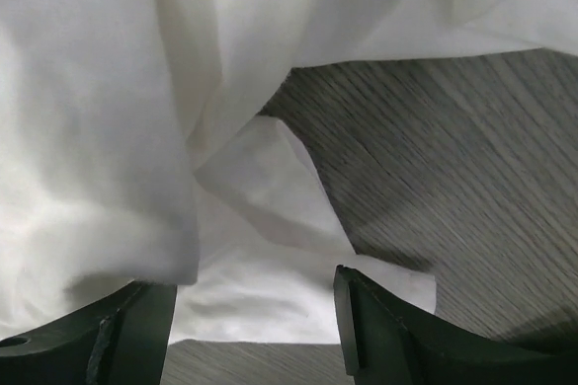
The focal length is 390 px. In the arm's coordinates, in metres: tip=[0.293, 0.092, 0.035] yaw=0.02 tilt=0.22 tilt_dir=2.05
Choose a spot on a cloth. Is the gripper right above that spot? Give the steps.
Cloth: at (114, 160)
Spot straight below the gripper: (256, 272)
Offset right in the image ≈ -0.030 m
Offset up in the image ≈ 0.064 m
Image right, in the arm's axes = (cos(yaw), sin(yaw)) = (cos(0.02), sin(0.02)) = (1.000, 0.020)
Image up, in the arm's axes = (-sin(yaw), cos(yaw)) = (-0.020, 1.000)
Move = offset right × image right + offset up × image up = -0.030 × (1.000, 0.020) + 0.064 × (-0.020, 1.000) = (-0.031, 0.063) m
Goal = tip + move = (0.293, 0.092) + (-0.031, 0.063) = (0.262, 0.155) m
Length of the move = √((-0.031)² + 0.063²) = 0.070 m
Lined up (within 0.02 m)? 0.070 ≥ 0.02, so no
